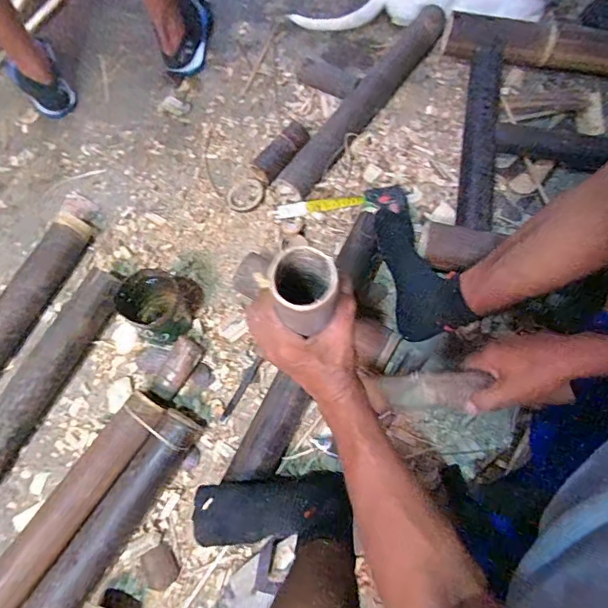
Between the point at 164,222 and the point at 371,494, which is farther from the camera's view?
the point at 164,222

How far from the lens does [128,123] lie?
3.126 feet

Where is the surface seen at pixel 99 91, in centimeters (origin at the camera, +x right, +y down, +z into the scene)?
(-45.3, -47.0, 97.9)

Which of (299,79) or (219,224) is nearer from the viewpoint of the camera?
(219,224)

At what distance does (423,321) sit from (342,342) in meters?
0.334

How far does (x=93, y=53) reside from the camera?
101.6 centimetres

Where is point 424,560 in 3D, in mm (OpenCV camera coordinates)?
(97, 207, 357)

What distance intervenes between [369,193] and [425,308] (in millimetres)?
252

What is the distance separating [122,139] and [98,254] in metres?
0.269

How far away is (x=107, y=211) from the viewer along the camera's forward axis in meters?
0.881

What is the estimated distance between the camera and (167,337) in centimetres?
76.9

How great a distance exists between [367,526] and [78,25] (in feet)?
3.970

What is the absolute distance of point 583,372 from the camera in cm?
45.8

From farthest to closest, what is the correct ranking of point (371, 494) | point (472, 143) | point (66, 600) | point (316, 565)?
point (472, 143), point (66, 600), point (316, 565), point (371, 494)

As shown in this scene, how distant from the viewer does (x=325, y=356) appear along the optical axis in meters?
0.444

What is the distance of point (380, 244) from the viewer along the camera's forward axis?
28.45 inches

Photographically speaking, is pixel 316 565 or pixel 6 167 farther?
pixel 6 167

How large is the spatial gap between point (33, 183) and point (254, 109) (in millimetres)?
485

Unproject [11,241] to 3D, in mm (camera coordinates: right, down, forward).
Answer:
(-575, -122, 869)

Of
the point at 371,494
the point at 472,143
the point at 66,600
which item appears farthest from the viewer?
the point at 472,143

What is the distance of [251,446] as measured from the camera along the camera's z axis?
68.8 cm

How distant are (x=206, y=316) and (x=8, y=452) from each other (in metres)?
0.377

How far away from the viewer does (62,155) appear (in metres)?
0.931
